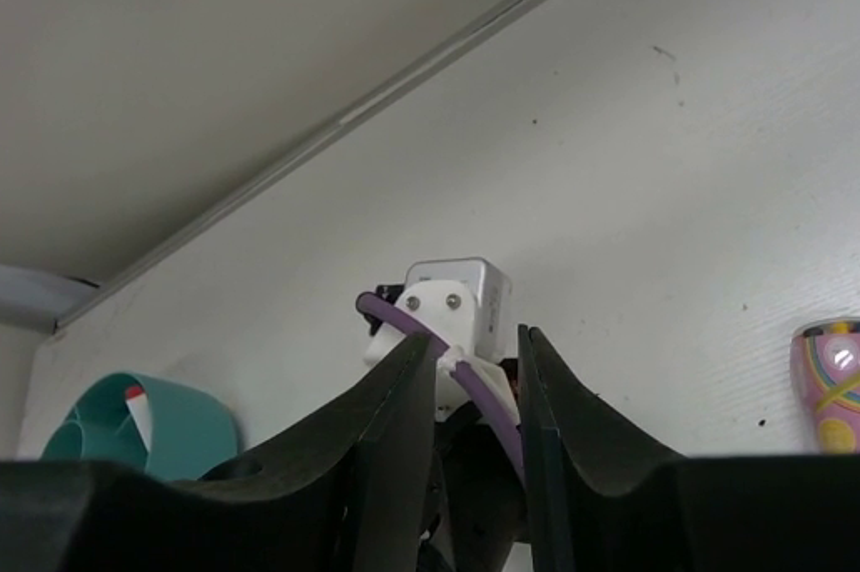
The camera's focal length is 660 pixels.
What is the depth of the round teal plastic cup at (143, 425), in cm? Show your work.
Actual size ~ 14.1 cm
Edge pixels: (70, 413), (238, 441)
Apparent size = sqrt((238 - 70)**2 + (441 - 413)**2) = 170 px
Distance from the camera = focal length * actual size / apparent size = 660 * 14.1 / 170 = 54.7 cm
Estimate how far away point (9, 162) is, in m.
0.66
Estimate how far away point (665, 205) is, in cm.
42.9
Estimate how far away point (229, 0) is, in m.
0.54
